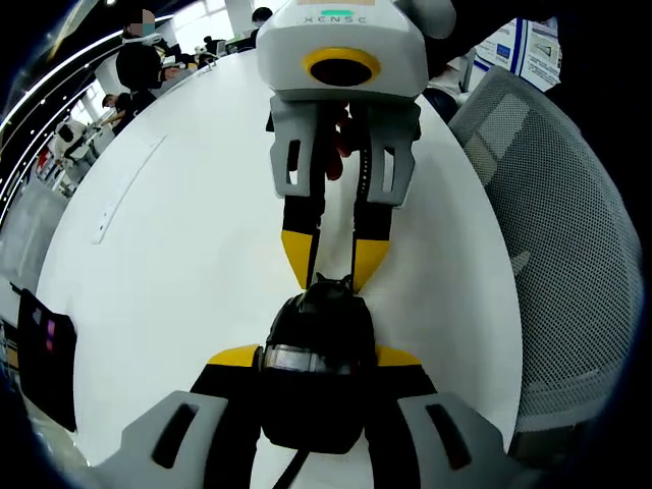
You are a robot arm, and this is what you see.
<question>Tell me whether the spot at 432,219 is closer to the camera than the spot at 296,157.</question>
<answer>No</answer>
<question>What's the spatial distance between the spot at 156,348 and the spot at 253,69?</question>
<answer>The estimated distance from the spot at 253,69 to the spot at 156,348 is 86.9 cm.</answer>
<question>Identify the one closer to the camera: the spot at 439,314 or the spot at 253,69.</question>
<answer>Looking at the spot at 439,314 and the spot at 253,69, what sits nearer the lens is the spot at 439,314.</answer>
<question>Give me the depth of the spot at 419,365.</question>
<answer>In camera coordinates, the spot at 419,365 has a depth of 7.9 cm.</answer>
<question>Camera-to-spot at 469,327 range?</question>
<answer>The spot at 469,327 has a depth from the camera of 14.2 cm.</answer>
